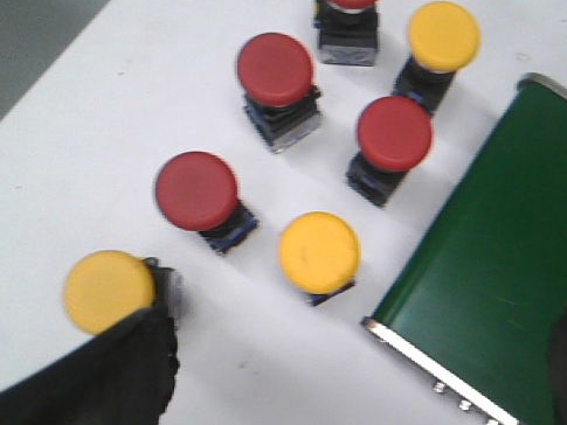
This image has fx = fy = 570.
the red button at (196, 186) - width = 3.7 centimetres
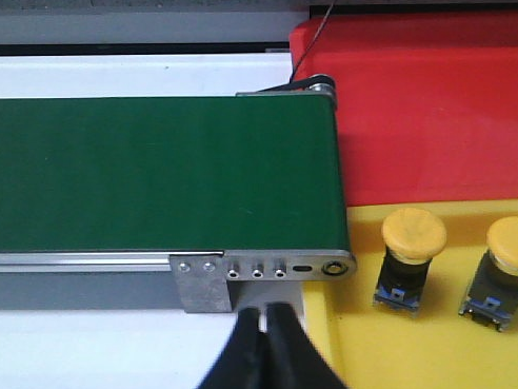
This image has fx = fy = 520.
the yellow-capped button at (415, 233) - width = 3.7 centimetres
